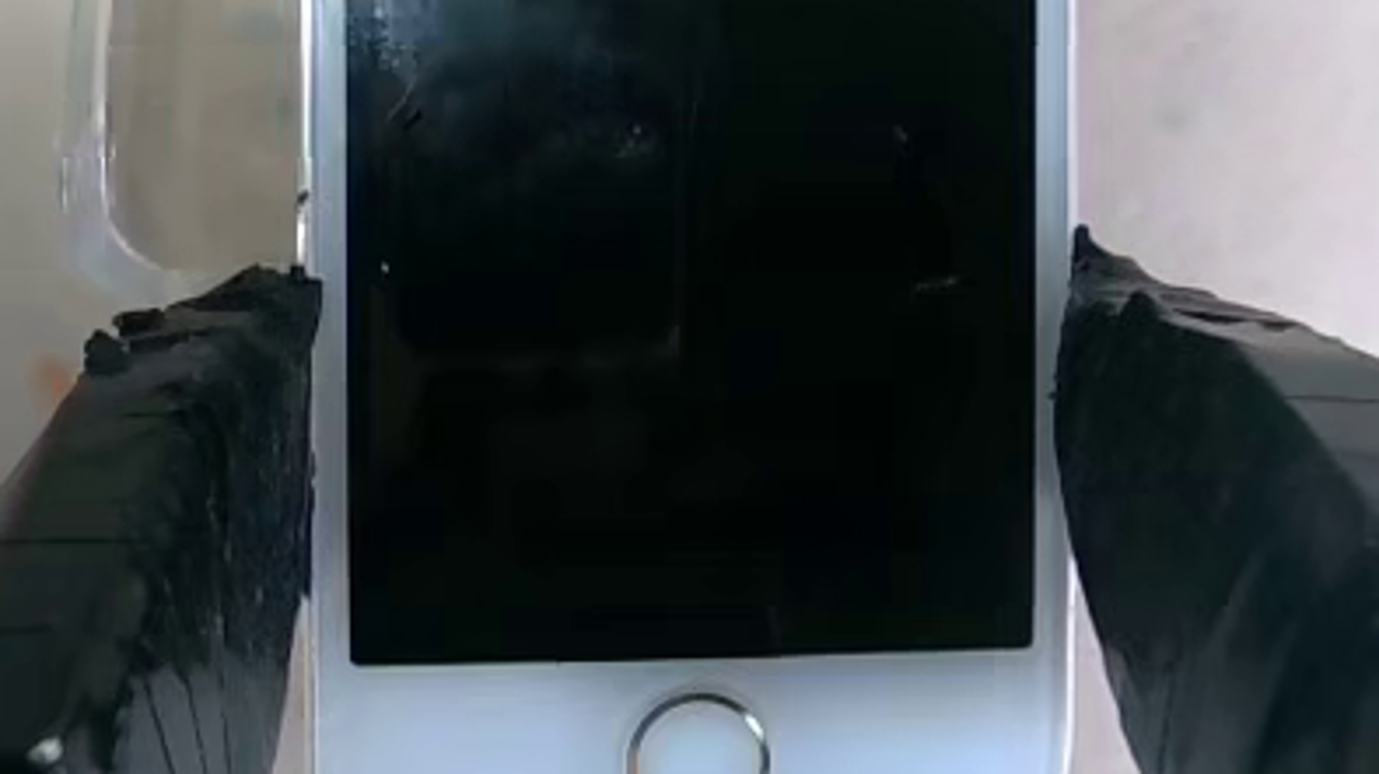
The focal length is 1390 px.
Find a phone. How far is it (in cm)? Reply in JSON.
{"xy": [691, 110], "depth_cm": 9.4}
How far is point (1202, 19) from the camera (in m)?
0.113
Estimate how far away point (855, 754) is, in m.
0.095
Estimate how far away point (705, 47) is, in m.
0.094
